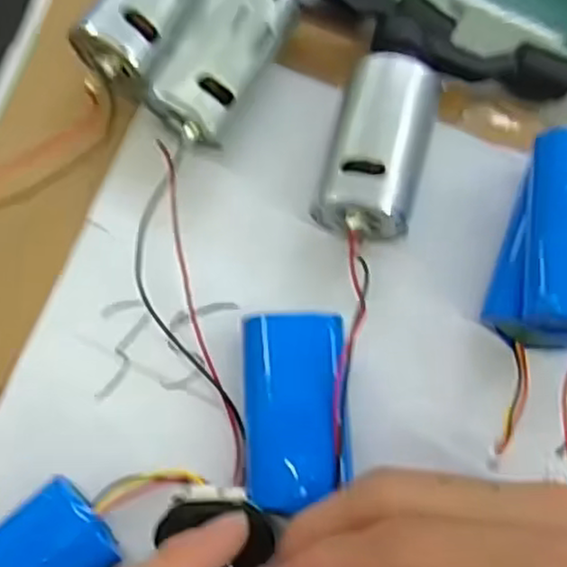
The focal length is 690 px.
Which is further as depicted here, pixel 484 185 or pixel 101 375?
pixel 484 185

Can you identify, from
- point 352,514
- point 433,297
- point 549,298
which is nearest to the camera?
point 352,514

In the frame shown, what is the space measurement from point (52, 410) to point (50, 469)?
0.021 m

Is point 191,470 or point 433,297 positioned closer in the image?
point 191,470

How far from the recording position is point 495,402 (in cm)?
24.8

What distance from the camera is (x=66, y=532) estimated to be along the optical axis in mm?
220

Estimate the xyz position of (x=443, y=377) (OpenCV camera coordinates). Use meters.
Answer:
(0.058, 0.034, 0.254)

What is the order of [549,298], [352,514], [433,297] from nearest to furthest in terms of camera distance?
1. [352,514]
2. [549,298]
3. [433,297]

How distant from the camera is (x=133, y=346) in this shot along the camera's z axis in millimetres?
251

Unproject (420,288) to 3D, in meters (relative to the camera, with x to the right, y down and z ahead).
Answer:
(0.052, 0.002, 0.267)

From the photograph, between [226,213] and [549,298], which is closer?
[549,298]

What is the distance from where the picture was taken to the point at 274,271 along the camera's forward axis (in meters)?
0.263

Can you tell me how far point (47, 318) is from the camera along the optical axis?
0.818 ft

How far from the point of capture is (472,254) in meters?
0.271

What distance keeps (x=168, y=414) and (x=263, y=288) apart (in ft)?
0.192

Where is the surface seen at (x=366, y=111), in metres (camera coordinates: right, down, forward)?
(0.029, -0.061, 0.250)

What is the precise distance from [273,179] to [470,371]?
0.103 m

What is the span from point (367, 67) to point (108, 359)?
14.2 centimetres

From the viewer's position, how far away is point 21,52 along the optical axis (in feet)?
0.898

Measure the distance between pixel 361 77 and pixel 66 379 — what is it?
153 millimetres

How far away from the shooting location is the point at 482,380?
9.93 inches

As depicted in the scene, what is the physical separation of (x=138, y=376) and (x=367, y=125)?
12.2 centimetres

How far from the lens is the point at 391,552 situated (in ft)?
0.613
